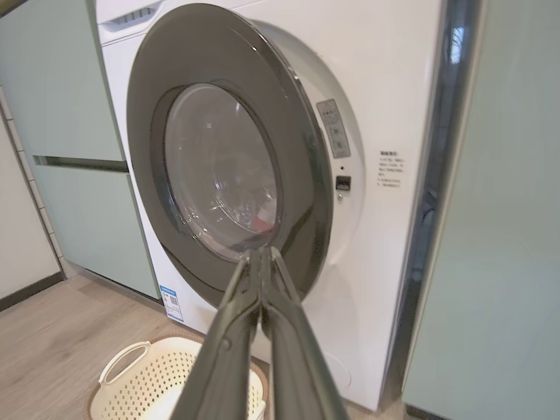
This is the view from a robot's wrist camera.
Q: Which is the closer of the two, the point at column 466, row 386 or the point at column 179, row 370?
A: point at column 466, row 386
Q: Which is the closer of the two, the point at column 503, row 232 or the point at column 359, row 361?
A: point at column 503, row 232
Q: Which is the closer of the two, the point at column 333, row 122 or the point at column 458, row 48?
A: point at column 458, row 48
Q: What distance is there between the point at column 466, row 386 and the point at column 359, row 361 in inches? Round it.
A: 7
Q: Looking at this photo, what's the depth of the point at column 144, row 207 in inches? Round it.
A: 24
Q: I'd like to know the distance between the point at column 503, row 232 and the point at column 458, row 48. Give it in inches. Round it.
A: 9
